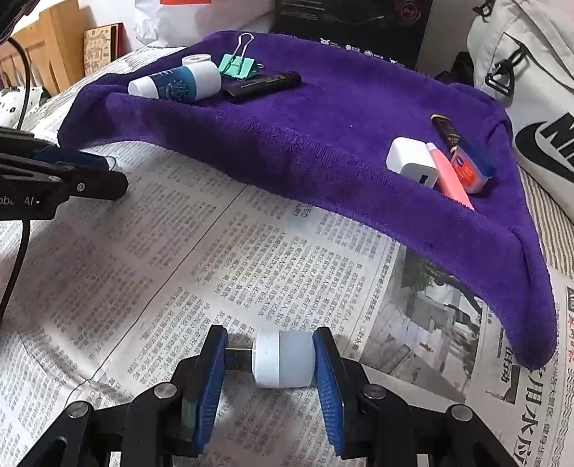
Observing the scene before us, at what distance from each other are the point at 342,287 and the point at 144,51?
48.1cm

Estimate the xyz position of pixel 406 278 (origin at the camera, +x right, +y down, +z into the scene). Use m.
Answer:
(0.064, 0.023, 0.147)

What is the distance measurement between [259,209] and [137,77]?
18.6 cm

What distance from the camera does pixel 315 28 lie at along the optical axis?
1.119 ft

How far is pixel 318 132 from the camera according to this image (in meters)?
0.215

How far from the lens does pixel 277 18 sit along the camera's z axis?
350 millimetres

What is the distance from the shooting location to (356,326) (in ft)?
0.422

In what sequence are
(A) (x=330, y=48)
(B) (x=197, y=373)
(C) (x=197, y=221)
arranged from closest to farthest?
1. (B) (x=197, y=373)
2. (C) (x=197, y=221)
3. (A) (x=330, y=48)

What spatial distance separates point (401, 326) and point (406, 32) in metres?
0.356

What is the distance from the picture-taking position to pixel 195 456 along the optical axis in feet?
0.193

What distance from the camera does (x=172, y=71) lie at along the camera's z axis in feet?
0.672

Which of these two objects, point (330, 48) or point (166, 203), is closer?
point (166, 203)

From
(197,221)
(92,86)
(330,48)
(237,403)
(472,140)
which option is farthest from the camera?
(330,48)

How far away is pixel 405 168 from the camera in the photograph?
0.539 ft

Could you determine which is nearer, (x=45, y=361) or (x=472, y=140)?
(x=45, y=361)

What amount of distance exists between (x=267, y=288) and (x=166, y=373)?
6.1 cm

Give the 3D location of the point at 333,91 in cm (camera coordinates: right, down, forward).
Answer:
(4.7, -14.1, 26.8)

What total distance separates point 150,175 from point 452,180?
0.206m

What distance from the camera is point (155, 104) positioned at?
0.178m

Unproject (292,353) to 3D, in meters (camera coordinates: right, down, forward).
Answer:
(0.002, 0.044, 0.101)

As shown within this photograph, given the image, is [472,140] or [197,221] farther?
[472,140]

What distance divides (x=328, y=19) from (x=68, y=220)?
385mm

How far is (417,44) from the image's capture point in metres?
0.297
